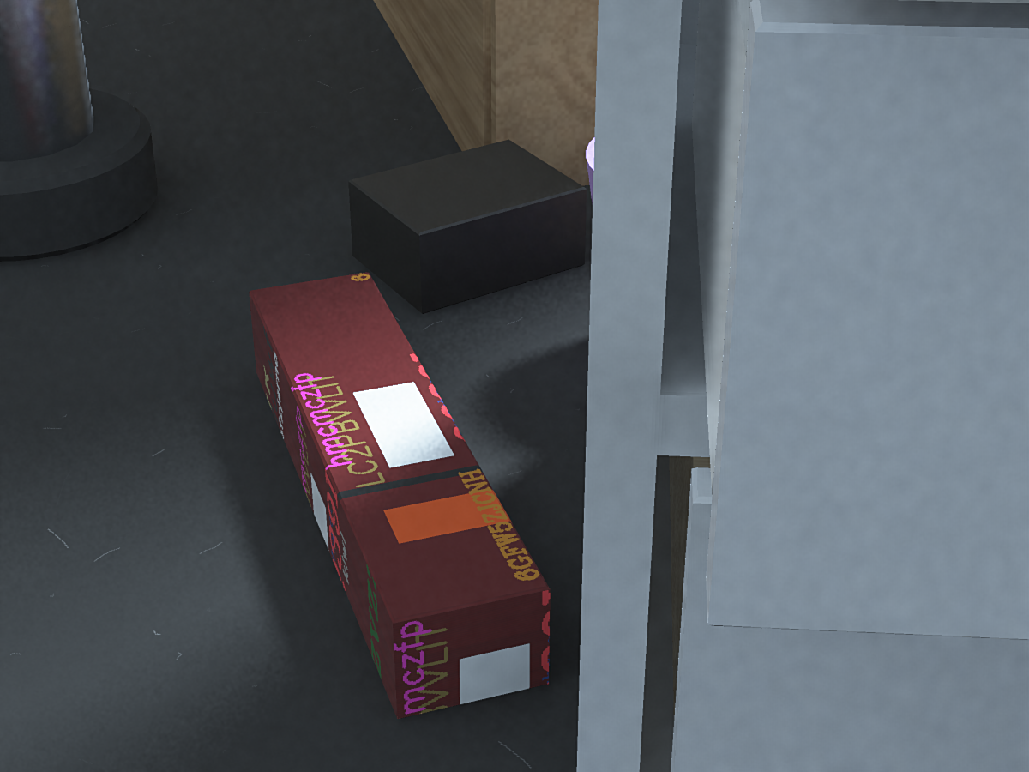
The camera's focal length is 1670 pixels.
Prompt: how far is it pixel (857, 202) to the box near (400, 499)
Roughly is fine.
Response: approximately 26 cm

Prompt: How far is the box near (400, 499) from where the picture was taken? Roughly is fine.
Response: approximately 47 cm

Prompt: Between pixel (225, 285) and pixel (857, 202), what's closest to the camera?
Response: pixel (857, 202)

